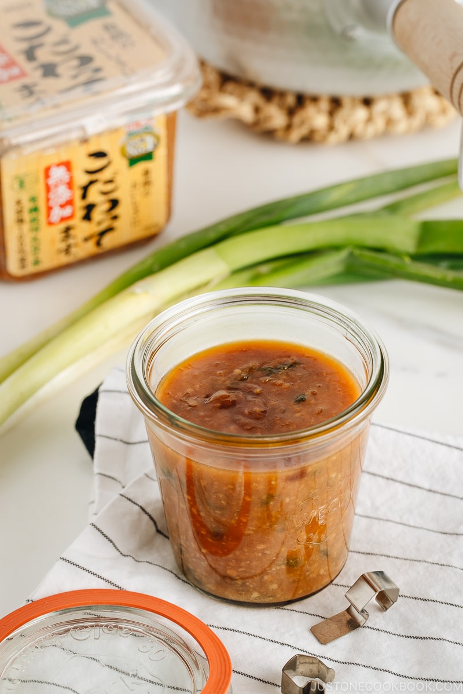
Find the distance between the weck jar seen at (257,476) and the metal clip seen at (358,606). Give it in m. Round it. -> 0.06 m
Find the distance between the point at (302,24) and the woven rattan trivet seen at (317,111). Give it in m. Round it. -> 0.09 m
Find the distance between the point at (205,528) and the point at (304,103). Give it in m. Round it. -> 0.37 m
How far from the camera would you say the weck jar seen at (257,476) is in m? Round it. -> 0.42 m
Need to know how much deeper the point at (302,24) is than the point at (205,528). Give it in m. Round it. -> 0.22 m
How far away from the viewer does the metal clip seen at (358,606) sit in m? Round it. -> 0.44 m
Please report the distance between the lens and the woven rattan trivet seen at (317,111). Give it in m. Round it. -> 0.74 m
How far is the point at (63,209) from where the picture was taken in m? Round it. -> 0.61 m
